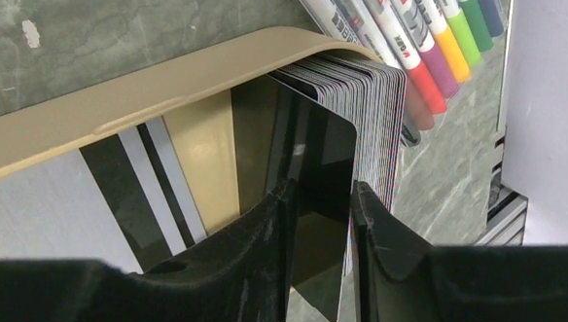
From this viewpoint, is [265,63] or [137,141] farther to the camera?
[137,141]

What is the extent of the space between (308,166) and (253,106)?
0.034 meters

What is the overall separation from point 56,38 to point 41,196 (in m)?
0.052

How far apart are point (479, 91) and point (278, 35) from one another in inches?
7.42

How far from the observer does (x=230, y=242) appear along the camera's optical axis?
92 millimetres

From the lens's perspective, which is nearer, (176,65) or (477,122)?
(176,65)

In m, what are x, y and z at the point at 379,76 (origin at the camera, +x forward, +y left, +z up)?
(0.143, -0.033, 0.029)

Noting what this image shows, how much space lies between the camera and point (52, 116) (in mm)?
132

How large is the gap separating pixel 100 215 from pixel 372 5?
140 mm

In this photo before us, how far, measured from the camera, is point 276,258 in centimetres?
10.3

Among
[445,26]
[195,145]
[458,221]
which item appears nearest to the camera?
[195,145]

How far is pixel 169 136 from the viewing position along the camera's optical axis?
167mm

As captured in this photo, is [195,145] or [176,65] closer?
[176,65]

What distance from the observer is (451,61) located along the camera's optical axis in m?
0.225

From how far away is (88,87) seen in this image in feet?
0.491

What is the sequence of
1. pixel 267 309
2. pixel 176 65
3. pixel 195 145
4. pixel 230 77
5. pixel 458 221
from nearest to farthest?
pixel 267 309
pixel 230 77
pixel 176 65
pixel 195 145
pixel 458 221

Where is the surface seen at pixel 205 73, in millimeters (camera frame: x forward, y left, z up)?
(139, 25, 28)

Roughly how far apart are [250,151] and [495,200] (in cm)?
32.2

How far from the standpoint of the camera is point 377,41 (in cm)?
19.3

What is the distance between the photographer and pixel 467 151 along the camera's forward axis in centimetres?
30.6

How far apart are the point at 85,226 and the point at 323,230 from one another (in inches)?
3.43

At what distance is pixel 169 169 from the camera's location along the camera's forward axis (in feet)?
0.568

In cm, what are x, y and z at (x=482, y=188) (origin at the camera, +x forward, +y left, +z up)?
(34.8, -17.3, -2.4)
